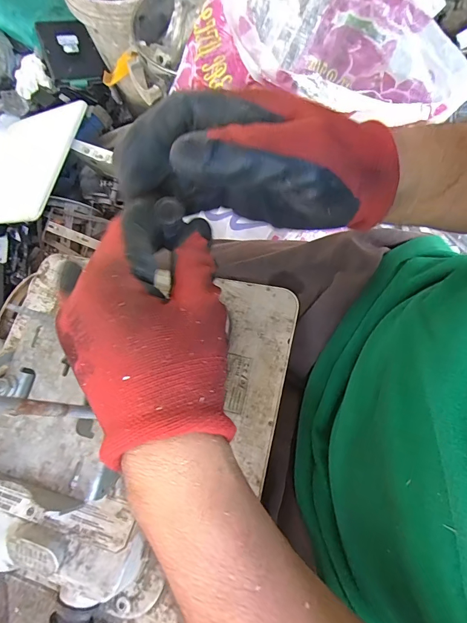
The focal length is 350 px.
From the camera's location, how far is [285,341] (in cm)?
32.7

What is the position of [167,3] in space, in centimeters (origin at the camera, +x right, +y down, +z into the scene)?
(-12.9, -59.9, 67.1)

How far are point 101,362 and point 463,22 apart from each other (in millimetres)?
1210

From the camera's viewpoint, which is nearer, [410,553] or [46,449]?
[410,553]

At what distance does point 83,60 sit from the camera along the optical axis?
2.861ft

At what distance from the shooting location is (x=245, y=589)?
0.14 metres

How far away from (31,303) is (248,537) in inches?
14.01

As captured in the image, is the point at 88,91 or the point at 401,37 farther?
the point at 88,91

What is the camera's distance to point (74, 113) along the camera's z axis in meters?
0.76

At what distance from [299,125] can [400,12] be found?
432 millimetres

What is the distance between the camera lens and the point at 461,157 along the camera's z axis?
0.23 metres

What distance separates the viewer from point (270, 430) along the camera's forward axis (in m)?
0.30

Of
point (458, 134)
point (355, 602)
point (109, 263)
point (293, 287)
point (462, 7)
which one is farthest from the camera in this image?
point (462, 7)

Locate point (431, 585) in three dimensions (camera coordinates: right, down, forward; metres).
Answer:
(0.106, 0.146, 0.184)

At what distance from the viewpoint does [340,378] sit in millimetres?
332

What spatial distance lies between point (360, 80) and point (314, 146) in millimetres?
450

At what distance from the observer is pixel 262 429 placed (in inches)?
11.97

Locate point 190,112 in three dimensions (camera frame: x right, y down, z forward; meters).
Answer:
(-0.023, -0.109, 0.189)

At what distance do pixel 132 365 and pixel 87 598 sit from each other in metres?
0.22

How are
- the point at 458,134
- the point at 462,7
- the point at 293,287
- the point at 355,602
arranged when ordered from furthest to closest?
the point at 462,7
the point at 293,287
the point at 355,602
the point at 458,134

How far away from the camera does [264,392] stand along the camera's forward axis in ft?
1.03

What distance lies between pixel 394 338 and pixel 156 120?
0.752ft

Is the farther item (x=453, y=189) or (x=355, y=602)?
(x=355, y=602)
